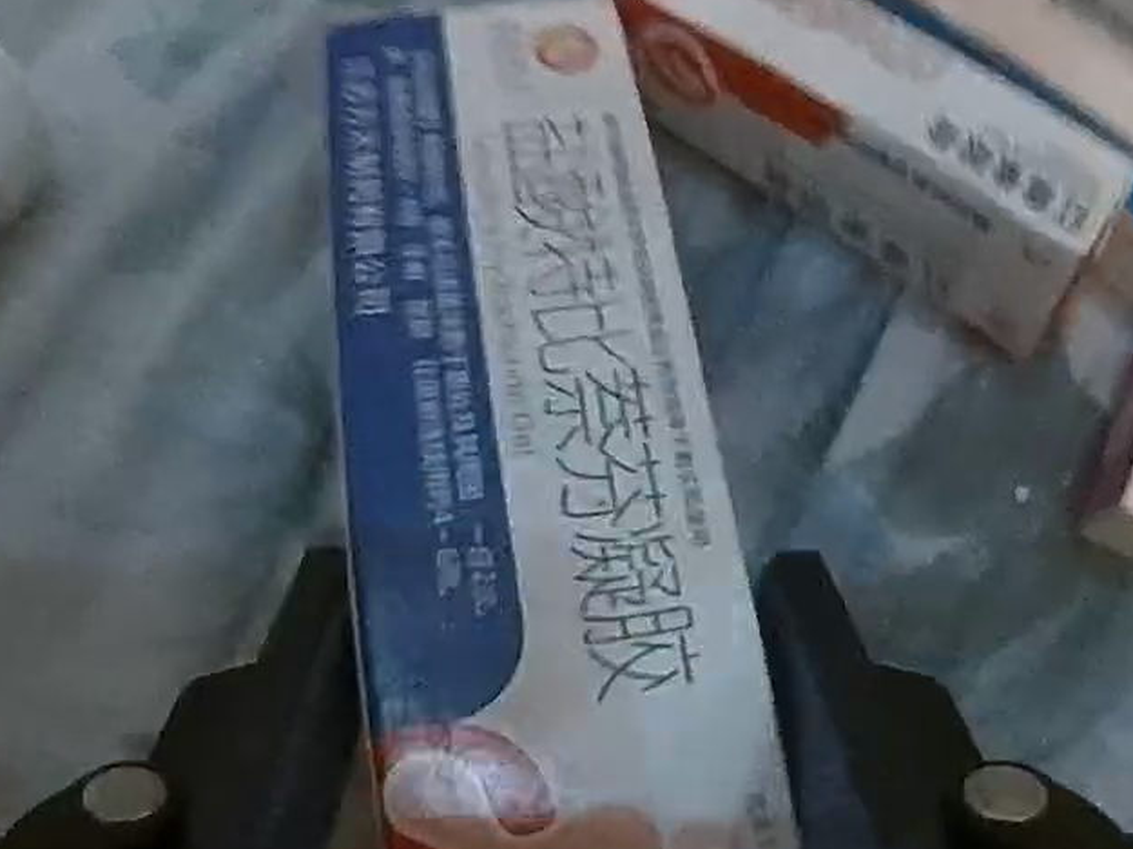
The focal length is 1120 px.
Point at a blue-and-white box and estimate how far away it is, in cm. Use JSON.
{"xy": [553, 499], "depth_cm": 11.1}
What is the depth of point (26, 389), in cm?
17.5
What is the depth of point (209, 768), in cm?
8.2
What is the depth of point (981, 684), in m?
0.139
